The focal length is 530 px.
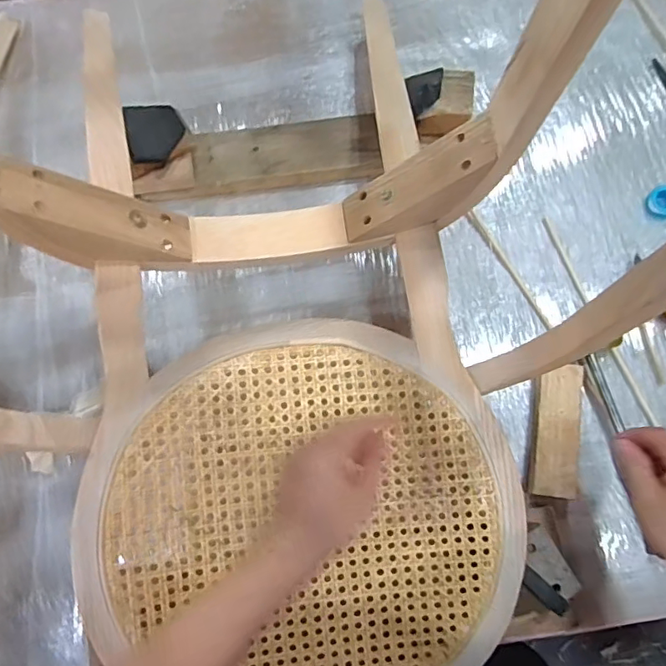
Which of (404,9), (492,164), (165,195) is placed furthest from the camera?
(404,9)

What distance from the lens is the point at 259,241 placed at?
620mm

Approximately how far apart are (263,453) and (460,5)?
0.757 meters

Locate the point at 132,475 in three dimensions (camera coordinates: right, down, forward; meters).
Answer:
(-0.197, 0.142, 0.521)

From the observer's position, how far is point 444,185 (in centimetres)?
54.0

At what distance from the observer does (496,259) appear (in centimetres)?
71.6

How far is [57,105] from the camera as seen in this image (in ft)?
2.780

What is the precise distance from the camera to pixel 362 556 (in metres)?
0.538

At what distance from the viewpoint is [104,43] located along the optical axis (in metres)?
0.749

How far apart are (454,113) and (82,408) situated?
22.84 inches

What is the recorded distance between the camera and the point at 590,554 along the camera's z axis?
1.943 feet

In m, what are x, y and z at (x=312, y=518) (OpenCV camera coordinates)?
(-0.016, 0.149, 0.413)

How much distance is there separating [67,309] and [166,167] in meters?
0.233

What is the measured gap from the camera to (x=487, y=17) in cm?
87.7

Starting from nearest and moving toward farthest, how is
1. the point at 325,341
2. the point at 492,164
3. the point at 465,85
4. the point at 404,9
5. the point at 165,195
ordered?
the point at 492,164, the point at 325,341, the point at 465,85, the point at 165,195, the point at 404,9

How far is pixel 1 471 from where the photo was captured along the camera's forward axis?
2.166 ft

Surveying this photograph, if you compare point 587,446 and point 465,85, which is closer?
point 587,446

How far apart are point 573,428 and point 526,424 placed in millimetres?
55

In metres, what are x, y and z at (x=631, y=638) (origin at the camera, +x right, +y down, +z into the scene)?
(0.737, 0.754, 1.199)

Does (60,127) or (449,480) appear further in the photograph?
(60,127)

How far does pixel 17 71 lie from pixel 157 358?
505 millimetres

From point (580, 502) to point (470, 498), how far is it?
16.6 cm
